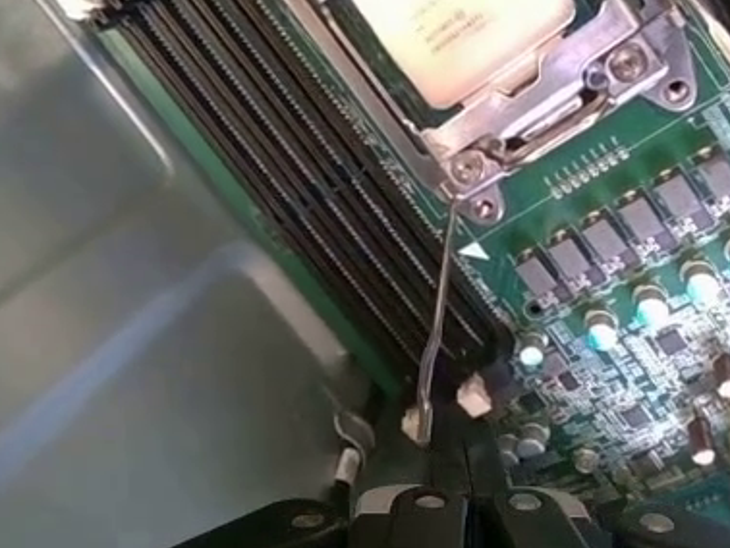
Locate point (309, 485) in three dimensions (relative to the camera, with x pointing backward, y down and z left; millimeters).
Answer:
(-205, 56, 14)

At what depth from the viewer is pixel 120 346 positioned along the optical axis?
0.175 m

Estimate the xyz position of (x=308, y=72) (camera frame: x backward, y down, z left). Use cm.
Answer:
(-19.6, -5.3, 1.5)

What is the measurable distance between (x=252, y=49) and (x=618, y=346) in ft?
0.419

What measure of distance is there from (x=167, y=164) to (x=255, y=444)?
0.267ft

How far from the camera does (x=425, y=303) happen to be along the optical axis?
0.710 feet

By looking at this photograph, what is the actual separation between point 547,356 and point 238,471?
89 mm

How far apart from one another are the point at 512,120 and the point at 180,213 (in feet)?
0.306

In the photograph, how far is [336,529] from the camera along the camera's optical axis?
10.4 centimetres

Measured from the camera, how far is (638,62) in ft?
0.548

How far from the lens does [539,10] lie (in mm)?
167

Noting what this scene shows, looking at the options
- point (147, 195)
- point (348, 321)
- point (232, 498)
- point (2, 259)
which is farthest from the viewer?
point (348, 321)

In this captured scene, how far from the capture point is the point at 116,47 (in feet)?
0.691

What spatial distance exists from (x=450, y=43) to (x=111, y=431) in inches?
4.52

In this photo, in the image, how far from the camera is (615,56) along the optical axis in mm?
169

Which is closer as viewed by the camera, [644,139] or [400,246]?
[644,139]

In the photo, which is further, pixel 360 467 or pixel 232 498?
pixel 360 467

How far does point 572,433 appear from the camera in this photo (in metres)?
0.224

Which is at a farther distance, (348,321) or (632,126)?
(348,321)

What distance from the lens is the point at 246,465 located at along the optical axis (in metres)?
0.190

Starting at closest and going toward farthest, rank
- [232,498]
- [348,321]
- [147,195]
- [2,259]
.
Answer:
1. [2,259]
2. [232,498]
3. [147,195]
4. [348,321]

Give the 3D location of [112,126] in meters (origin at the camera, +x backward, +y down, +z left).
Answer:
(-0.205, -0.040, 0.068)
